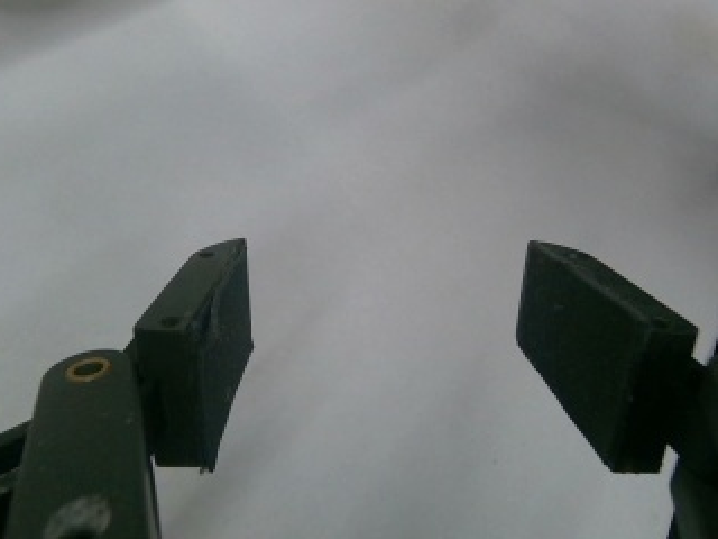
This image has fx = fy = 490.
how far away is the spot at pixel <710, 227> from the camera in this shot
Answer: 0.271 m
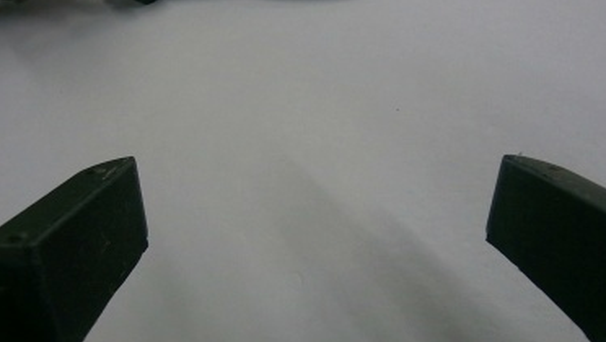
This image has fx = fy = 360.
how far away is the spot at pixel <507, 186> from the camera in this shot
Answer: 0.085 m
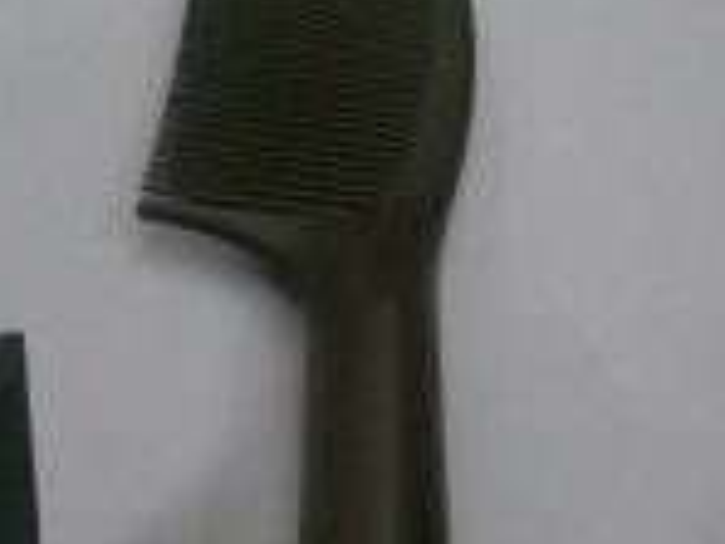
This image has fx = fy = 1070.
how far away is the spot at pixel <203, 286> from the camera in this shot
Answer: 0.161 m
